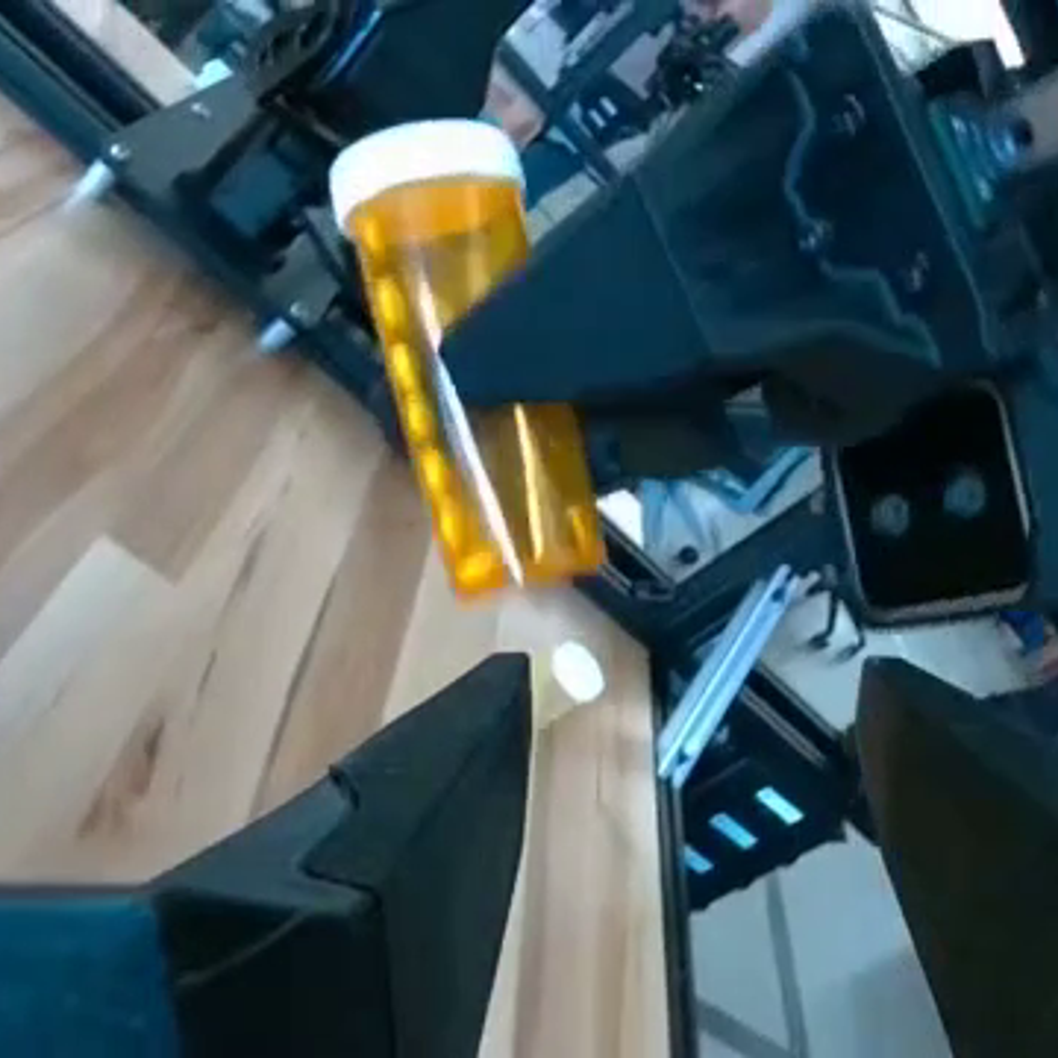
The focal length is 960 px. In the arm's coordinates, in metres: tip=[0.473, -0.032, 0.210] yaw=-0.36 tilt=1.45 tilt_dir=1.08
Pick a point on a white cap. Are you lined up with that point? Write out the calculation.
White cap: at (430, 166)
Going straight down, the gripper lands: left of the image
Error right in the image ≈ -0.063 m, after correcting for the viewing angle (in raw pixels, the point is right of the landing spot)
Error up in the image ≈ 0.065 m
Image right, in the arm's axes = (cos(yaw), sin(yaw)) = (cos(-0.36), sin(-0.36)) = (0.936, -0.352)
Image up, in the arm's axes = (-sin(yaw), cos(yaw)) = (0.352, 0.936)
Move = error right × image right + error up × image up = -0.063 × (0.936, -0.352) + 0.065 × (0.352, 0.936) = (-0.036, 0.083) m
New position = tip + move = (0.473, -0.032) + (-0.036, 0.083) = (0.437, 0.051) m
Length of the move = √((-0.036)² + 0.083²) = 0.090 m
Lined up (within 0.02 m)? 0.090 ≥ 0.02, so no
